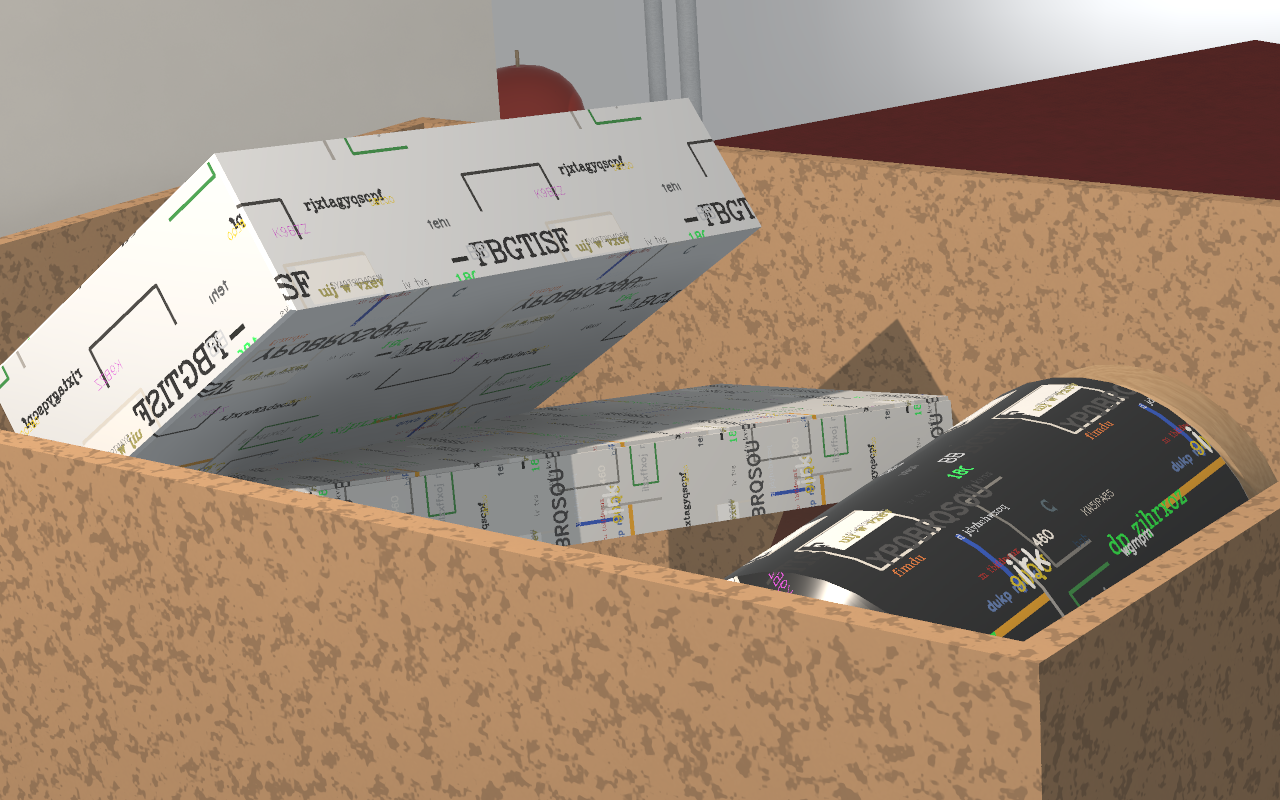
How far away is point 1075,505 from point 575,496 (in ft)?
0.426

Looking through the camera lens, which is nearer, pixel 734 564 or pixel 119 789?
pixel 119 789

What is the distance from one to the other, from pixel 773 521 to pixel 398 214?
25.4 cm

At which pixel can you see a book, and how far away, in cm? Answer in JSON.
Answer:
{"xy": [631, 461], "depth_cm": 68.6}

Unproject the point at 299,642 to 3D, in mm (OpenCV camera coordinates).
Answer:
(-66, 47, 570)

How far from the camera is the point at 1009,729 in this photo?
469 mm

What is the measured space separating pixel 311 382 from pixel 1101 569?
7.33 inches

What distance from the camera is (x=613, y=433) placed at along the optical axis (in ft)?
2.331

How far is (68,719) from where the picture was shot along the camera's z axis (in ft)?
2.042

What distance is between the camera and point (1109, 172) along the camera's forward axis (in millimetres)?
5598

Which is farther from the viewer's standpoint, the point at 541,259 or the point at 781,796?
the point at 541,259

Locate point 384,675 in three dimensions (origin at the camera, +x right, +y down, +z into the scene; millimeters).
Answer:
(-49, 52, 557)

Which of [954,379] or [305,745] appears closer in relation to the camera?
[305,745]

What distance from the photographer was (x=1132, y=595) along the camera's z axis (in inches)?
19.21

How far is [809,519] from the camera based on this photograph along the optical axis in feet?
2.434

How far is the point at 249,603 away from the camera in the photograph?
1.890 feet

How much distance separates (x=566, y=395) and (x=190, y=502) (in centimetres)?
33.9

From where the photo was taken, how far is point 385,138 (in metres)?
0.659
